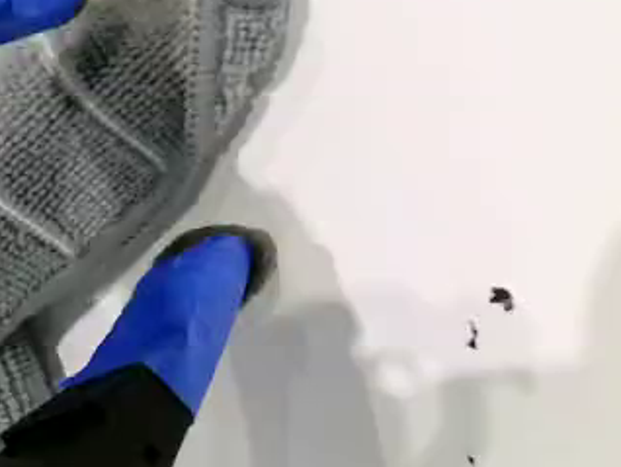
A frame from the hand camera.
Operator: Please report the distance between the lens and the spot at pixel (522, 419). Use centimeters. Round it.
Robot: The depth is 14 centimeters.
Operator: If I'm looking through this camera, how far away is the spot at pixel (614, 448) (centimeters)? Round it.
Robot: 13 centimeters from the camera.
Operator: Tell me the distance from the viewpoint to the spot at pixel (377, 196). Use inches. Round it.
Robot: 6 inches.
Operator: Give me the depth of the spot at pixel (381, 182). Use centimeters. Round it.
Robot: Somewhere near 14 centimeters.
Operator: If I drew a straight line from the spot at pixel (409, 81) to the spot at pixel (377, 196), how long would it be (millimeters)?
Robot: 20 millimeters or so.
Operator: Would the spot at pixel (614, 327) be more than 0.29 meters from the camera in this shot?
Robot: No.
